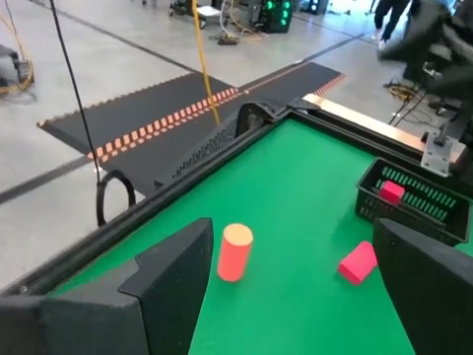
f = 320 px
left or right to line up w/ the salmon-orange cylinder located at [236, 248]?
left
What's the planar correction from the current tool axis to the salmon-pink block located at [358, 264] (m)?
0.103 m to the right, 0.172 m down
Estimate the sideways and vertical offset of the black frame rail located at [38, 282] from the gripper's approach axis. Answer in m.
0.219 m to the left, 0.133 m down
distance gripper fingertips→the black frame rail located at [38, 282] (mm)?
294 mm
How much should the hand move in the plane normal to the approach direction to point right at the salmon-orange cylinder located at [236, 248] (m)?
0.038 m to the left, 0.116 m down
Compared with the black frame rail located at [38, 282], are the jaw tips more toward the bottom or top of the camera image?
top
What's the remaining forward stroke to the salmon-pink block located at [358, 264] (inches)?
9.1 in
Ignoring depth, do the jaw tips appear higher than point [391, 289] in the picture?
yes
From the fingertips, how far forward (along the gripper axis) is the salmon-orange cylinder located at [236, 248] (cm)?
18.0 cm
